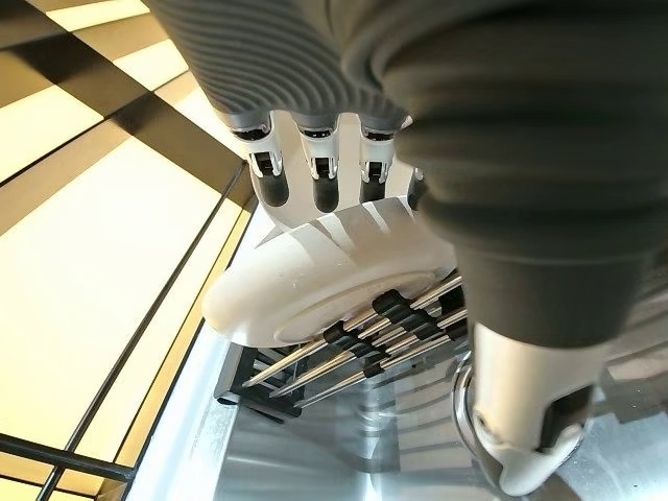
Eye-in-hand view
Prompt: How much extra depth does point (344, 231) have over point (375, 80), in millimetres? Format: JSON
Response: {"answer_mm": 102}

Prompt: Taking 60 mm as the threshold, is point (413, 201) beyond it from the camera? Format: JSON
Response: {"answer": true}

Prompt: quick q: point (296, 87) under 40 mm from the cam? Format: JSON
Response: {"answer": false}

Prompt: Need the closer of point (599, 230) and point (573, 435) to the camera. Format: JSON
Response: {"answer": "point (599, 230)"}

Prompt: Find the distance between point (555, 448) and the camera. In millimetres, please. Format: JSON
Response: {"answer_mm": 77}

